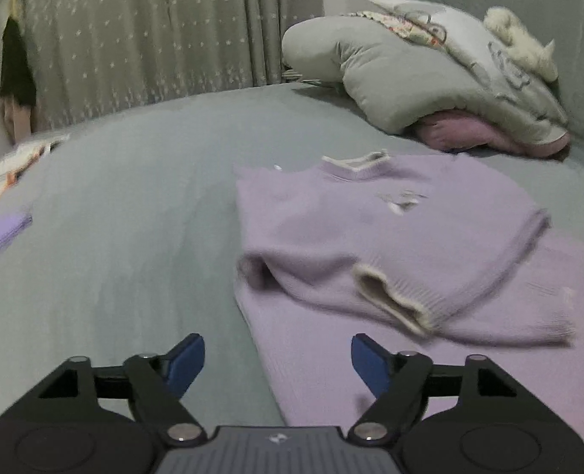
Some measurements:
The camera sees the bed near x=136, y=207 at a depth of 432 millimetres.
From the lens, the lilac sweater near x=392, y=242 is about 285 millimetres away.
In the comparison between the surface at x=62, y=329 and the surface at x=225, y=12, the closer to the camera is the surface at x=62, y=329.
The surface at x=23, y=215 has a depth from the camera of 456 millimetres.
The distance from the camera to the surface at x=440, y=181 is 430 millimetres.
